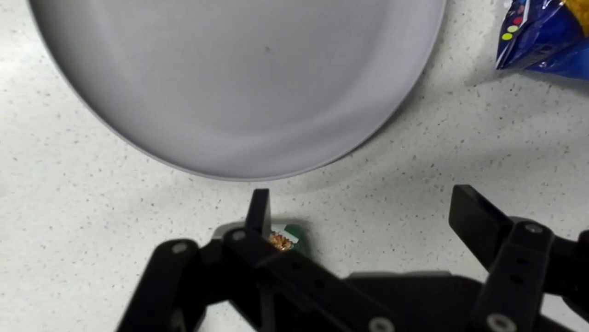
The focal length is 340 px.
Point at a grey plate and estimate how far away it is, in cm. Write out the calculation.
Position in the image: (248, 86)
Endpoints: (76, 90), (409, 90)
Size in the image = 409 - 76 = 333 px
Real size ≈ 22.8 cm
Depth = focal length · real size / size in the image = 340 · 22.8 / 333 = 23.3 cm
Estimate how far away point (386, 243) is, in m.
0.284
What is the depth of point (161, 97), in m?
0.243
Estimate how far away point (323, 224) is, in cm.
27.9
